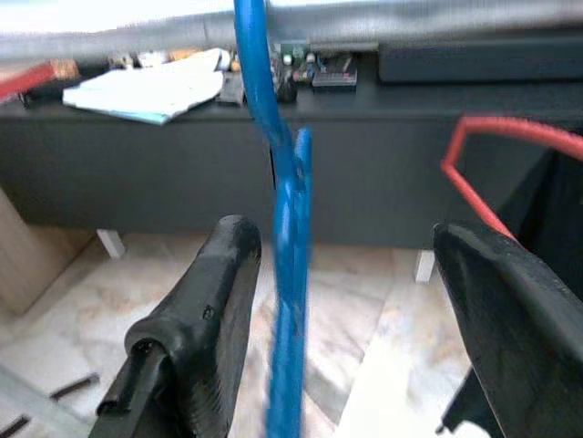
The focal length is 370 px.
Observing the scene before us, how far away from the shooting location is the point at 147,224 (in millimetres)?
938

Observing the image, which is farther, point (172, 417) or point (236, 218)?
point (236, 218)

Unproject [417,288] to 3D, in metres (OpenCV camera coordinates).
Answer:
(0.360, 0.215, 1.050)

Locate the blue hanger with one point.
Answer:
(286,245)

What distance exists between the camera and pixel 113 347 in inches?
37.28

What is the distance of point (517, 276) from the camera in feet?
0.22

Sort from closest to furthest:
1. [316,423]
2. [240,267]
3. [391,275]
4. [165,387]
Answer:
[165,387], [240,267], [316,423], [391,275]

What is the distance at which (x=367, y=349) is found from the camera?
0.91 m

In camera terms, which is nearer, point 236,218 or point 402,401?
point 236,218

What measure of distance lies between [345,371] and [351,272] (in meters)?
0.32

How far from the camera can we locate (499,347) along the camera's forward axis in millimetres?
72

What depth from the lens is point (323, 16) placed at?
112mm

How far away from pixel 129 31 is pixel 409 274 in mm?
1086

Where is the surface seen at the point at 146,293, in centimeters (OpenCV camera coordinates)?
(-43.1, 23.5, 108.1)

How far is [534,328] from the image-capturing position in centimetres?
6.2

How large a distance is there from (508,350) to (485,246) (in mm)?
21

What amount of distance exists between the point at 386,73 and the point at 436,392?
70.6cm

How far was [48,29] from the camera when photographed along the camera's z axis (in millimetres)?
118
